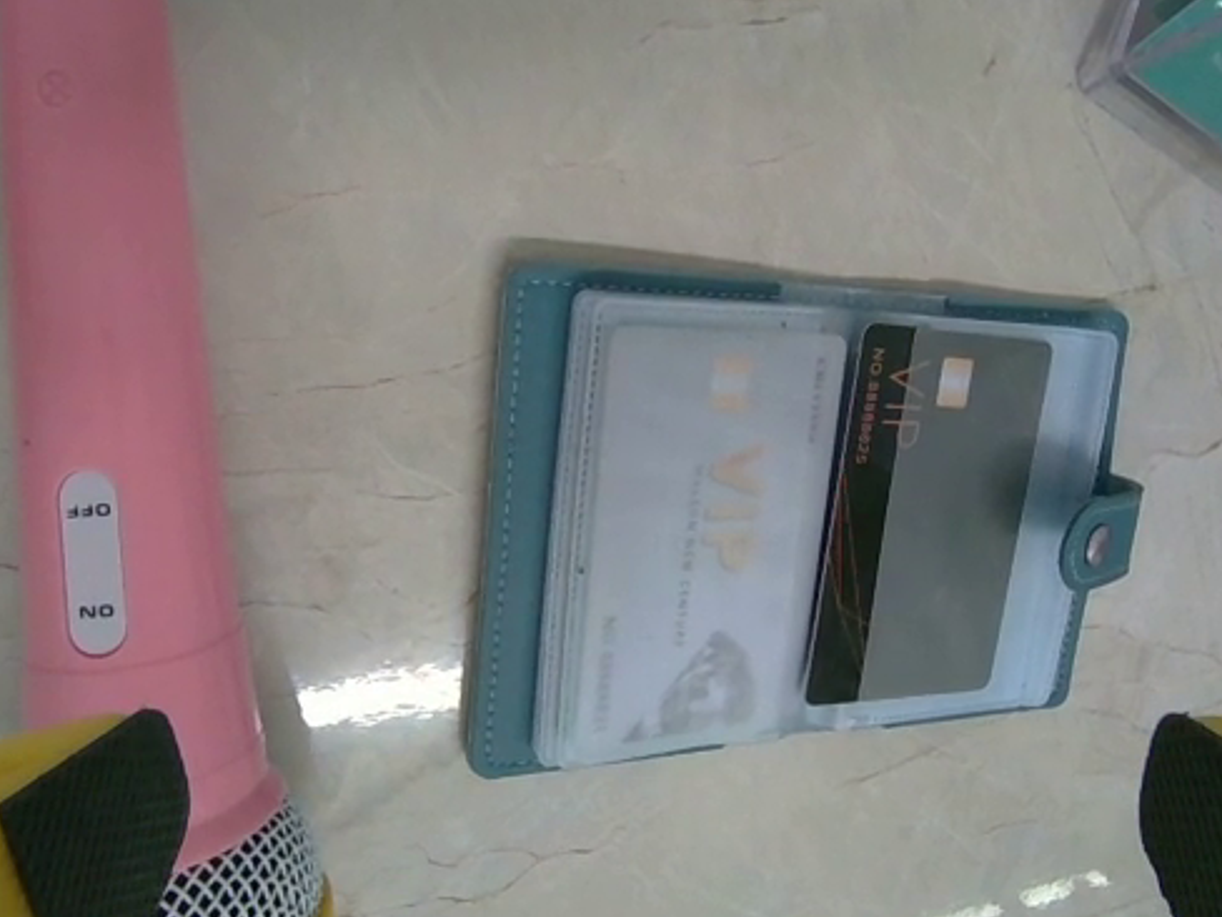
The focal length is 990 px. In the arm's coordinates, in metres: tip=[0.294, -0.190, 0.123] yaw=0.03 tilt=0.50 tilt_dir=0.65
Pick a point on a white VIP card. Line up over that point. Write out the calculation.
White VIP card: pixel (714, 437)
Going straight down, the gripper lands at: (433, 498)
Offset right in the image: about 0.054 m
Offset up in the image: about 0.008 m
Image right, in the arm's axes = (cos(yaw), sin(yaw)) = (cos(0.03), sin(0.03)) = (1.000, 0.030)
Image up, in the arm's axes = (-sin(yaw), cos(yaw)) = (-0.030, 1.000)
Move = offset right * image right + offset up * image up = 0.054 * (1.000, 0.030) + 0.008 * (-0.030, 1.000) = (0.054, 0.010) m
Goal = tip + move = (0.294, -0.190) + (0.054, 0.010) = (0.348, -0.180) m
Distance to move = sqrt(0.054^2 + 0.010^2) = 0.055 m
Lined up to begin with (within 0.02 m)? 0.055 >= 0.02, so no
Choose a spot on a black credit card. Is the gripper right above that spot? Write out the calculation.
Black credit card: pixel (945, 417)
Going straight down, the gripper lands at: (433, 498)
Offset right in the image: about 0.110 m
Offset up in the image: about 0.008 m
Image right, in the arm's axes = (cos(yaw), sin(yaw)) = (cos(0.03), sin(0.03)) = (1.000, 0.030)
Image up, in the arm's axes = (-sin(yaw), cos(yaw)) = (-0.030, 1.000)
Move = offset right * image right + offset up * image up = 0.110 * (1.000, 0.030) + 0.008 * (-0.030, 1.000) = (0.110, 0.011) m
Goal = tip + move = (0.294, -0.190) + (0.110, 0.011) = (0.404, -0.179) m
Distance to move = sqrt(0.110^2 + 0.011^2) = 0.111 m
Lined up (within 0.02 m)? 0.111 >= 0.02, so no
